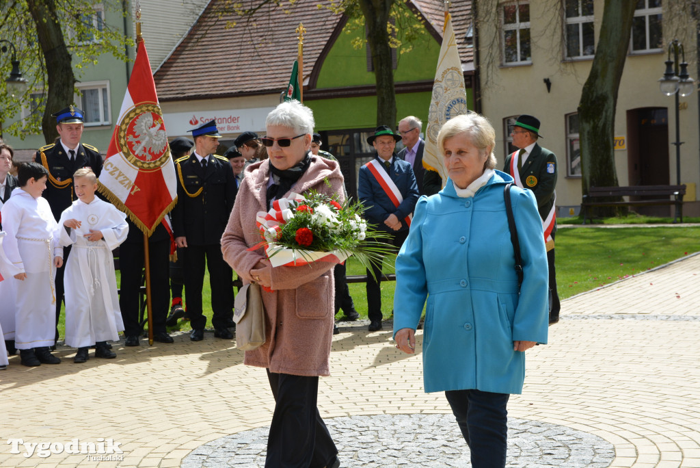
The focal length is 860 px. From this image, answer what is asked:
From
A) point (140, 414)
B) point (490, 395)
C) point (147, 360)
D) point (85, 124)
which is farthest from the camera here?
point (85, 124)

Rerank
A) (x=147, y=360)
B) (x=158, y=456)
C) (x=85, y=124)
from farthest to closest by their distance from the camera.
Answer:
(x=85, y=124), (x=147, y=360), (x=158, y=456)

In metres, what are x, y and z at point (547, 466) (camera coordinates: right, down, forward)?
(1.13, 1.32, 4.89)

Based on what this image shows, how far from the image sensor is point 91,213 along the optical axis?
926 centimetres

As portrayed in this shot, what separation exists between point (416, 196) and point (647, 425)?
187 inches

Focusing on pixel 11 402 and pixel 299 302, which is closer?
pixel 299 302

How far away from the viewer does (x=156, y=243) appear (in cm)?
1008

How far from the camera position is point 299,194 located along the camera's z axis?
15.6 feet

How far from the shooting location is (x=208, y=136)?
1014cm

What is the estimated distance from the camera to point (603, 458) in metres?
5.03

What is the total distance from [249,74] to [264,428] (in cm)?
2955

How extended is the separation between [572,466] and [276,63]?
30.5m

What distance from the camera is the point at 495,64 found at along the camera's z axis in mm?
30562

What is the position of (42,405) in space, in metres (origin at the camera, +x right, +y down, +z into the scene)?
(-2.52, 1.40, 7.02)

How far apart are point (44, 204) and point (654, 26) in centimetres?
2415

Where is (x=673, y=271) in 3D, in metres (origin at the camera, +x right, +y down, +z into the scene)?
(5.36, 0.63, 14.21)

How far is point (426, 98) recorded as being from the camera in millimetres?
31266

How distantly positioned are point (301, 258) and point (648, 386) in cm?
373

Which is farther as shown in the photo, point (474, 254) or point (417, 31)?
point (417, 31)

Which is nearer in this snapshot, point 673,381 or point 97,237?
point 673,381

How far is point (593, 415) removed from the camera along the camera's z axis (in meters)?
6.06

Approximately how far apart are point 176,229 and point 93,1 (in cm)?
1767

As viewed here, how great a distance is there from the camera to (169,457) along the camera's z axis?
5410 millimetres
